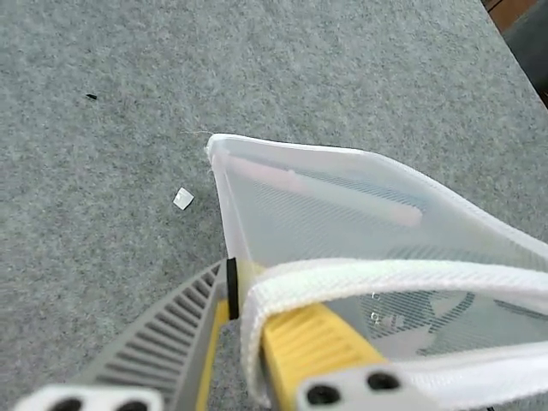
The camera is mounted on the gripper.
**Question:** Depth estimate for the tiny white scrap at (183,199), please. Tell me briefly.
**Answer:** About 311 mm.

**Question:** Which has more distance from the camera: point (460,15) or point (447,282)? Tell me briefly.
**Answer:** Point (460,15) is more distant.

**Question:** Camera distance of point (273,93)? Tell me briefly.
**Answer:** 352 mm, roughly.

